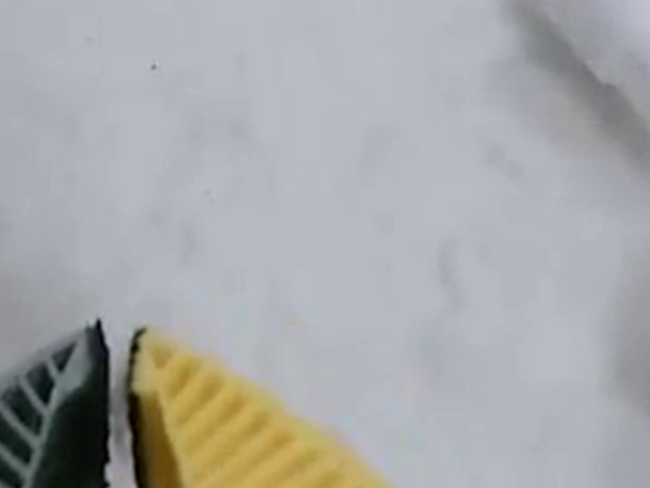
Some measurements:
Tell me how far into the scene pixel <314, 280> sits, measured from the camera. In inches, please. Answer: It's roughly 8.1 inches from the lens.
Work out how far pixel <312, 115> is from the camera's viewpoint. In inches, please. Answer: Looks like 8.7 inches.
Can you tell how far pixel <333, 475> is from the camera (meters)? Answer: It's 0.108 meters away.
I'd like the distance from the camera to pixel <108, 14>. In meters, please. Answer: I'd estimate 0.236 meters.
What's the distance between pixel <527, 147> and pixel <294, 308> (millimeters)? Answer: Around 57 millimeters, point to point.
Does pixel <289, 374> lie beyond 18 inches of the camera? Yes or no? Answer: no
